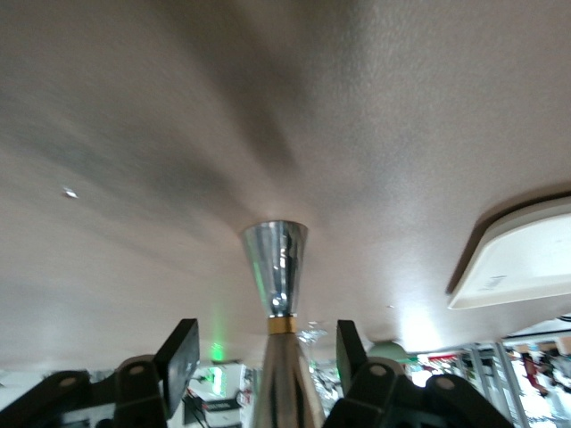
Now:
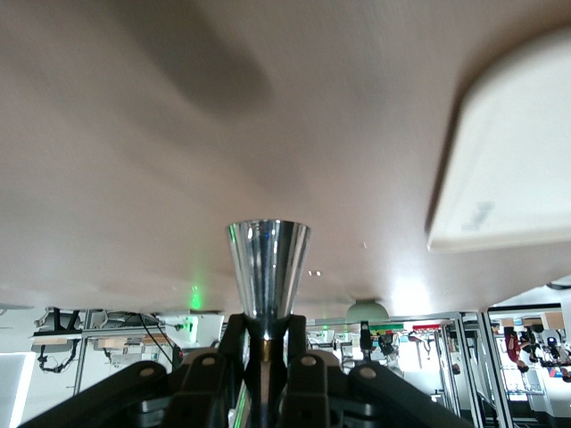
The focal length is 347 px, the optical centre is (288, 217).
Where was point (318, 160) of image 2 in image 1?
[366, 266]
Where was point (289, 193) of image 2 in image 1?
[337, 283]
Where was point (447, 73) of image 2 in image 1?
[471, 221]
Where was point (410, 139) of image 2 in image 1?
[441, 250]
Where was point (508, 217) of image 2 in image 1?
[519, 281]
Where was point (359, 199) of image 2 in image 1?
[393, 282]
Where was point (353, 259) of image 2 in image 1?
[379, 316]
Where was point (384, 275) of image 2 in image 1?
[405, 324]
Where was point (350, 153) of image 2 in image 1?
[392, 260]
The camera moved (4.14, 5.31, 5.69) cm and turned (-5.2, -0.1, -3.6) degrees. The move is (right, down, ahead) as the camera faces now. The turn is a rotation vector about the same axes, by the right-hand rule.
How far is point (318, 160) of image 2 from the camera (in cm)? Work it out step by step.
In image 1: (366, 266)
Lens distortion: small
Corrected for the turn = (366, 266) rotated by (5.2, 0.1, 3.6) degrees = (364, 239)
Parallax in y = 239 - 160 = 79 px
Pixels from centre = 239 - 217 = 22 px
Depth = (focal length * move down - pixels from centre * move ahead) / parallax = (347 * 5.31 - 22 * 5.69) / 79 = (1842.57 - 125.18) / 79 = 1717.39 / 79 = 21.7 cm
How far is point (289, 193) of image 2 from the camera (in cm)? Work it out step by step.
In image 1: (337, 283)
Lens distortion: small
Corrected for the turn = (337, 283) rotated by (5.2, 0.1, 3.6) degrees = (334, 254)
Parallax in y = 254 - 193 = 61 px
Pixels from centre = 254 - 217 = 37 px
Depth = (focal length * move down - pixels from centre * move ahead) / parallax = (347 * 5.31 - 37 * 5.69) / 61 = (1842.57 - 210.53) / 61 = 1632.04 / 61 = 26.8 cm
